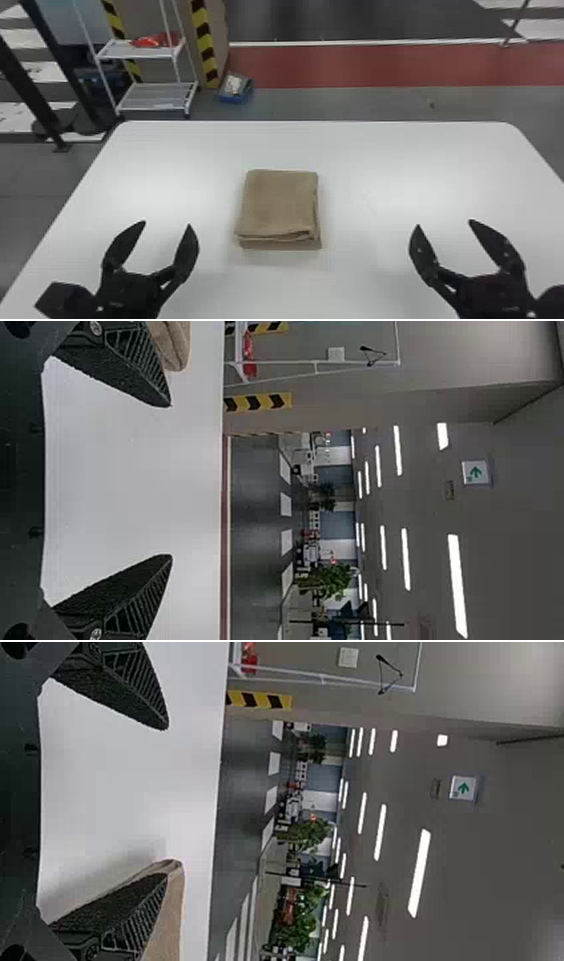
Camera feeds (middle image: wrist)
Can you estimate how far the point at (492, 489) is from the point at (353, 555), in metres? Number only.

7.709

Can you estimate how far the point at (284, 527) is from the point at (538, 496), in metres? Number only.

5.253

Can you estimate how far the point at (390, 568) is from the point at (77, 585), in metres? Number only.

8.312

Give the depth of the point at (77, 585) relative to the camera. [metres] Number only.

0.270

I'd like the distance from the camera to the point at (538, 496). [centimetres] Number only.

227.1

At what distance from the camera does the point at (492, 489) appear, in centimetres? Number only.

287.3

